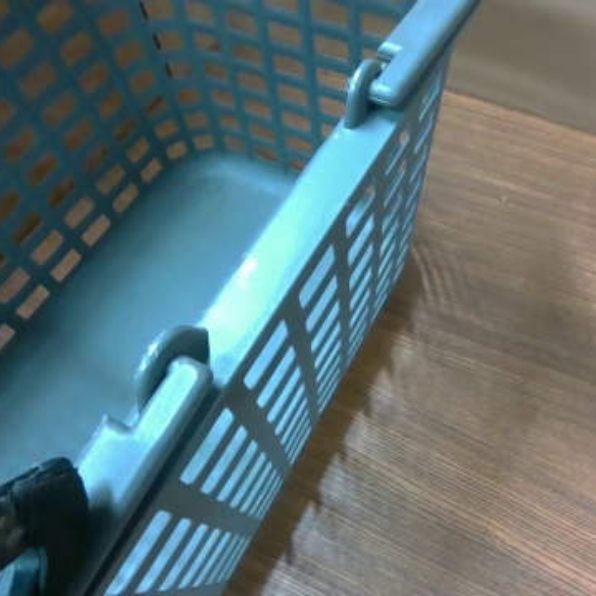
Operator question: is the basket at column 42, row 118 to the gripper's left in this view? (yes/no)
yes
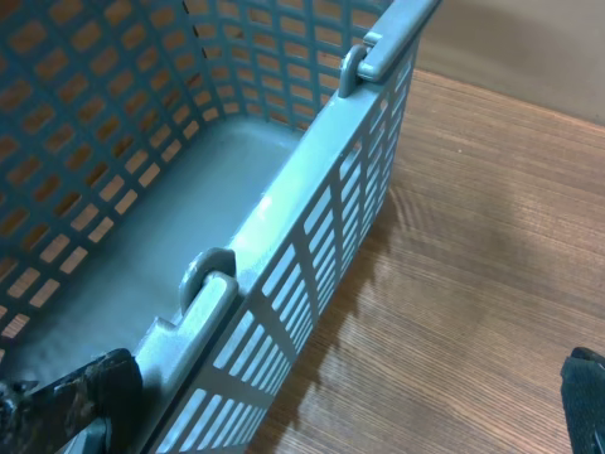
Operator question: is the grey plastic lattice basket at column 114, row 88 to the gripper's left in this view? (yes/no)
yes
